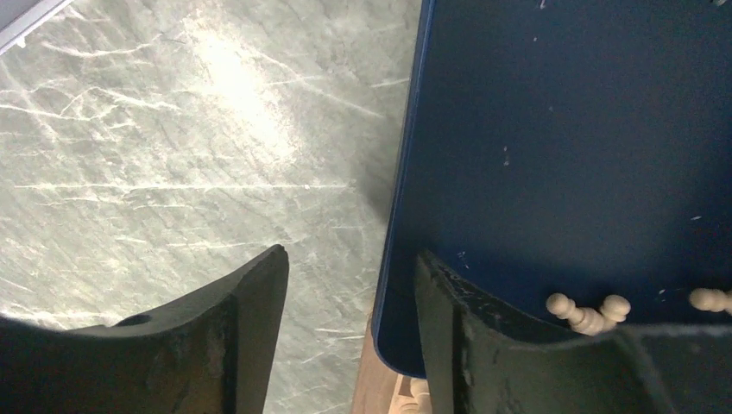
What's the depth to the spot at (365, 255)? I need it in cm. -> 21.0 cm
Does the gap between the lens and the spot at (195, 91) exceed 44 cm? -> no
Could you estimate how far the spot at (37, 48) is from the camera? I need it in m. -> 0.182 m
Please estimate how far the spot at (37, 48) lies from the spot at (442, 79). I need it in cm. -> 19.7 cm
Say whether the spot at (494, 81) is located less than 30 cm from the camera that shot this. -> yes
